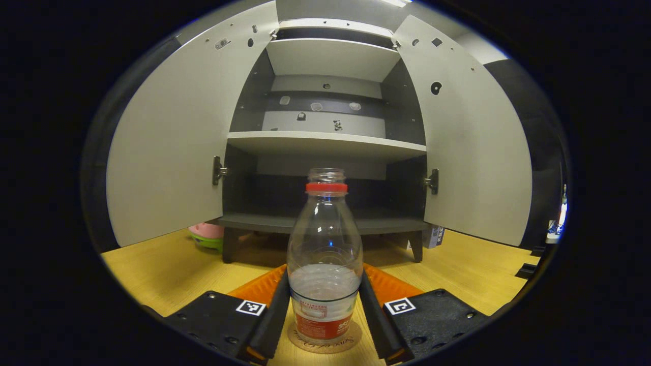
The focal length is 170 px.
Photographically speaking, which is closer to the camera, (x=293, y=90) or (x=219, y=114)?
(x=219, y=114)

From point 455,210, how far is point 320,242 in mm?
299

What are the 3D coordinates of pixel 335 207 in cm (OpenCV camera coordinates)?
(0.7, 1.7, 11.0)

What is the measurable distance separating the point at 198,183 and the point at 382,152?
416 millimetres

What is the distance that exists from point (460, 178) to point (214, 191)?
47.3 cm

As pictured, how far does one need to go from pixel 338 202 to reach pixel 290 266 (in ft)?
0.212

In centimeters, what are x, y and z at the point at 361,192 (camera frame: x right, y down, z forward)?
(13.5, 3.0, 58.4)

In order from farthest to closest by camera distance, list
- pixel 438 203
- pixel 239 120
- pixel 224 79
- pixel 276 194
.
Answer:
pixel 276 194
pixel 239 120
pixel 438 203
pixel 224 79

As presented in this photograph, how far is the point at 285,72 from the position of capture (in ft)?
1.817

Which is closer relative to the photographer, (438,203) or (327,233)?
(327,233)

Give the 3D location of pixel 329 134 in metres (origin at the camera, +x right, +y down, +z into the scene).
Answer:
(0.010, -0.116, 0.312)

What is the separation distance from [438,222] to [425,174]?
13.9cm

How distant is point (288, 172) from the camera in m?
0.559

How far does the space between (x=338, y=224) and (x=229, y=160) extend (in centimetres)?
31.2

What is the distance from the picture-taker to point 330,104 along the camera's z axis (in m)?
0.588

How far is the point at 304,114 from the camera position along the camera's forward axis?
581 mm

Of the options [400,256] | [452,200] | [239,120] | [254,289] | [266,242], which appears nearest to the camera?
[254,289]

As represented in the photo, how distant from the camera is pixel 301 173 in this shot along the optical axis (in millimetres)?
565

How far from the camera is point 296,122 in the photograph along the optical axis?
580 mm

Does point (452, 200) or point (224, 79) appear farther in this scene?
point (452, 200)

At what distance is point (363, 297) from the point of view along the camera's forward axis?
9.0cm

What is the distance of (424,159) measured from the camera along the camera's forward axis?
355 millimetres

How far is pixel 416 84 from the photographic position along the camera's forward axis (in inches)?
12.86
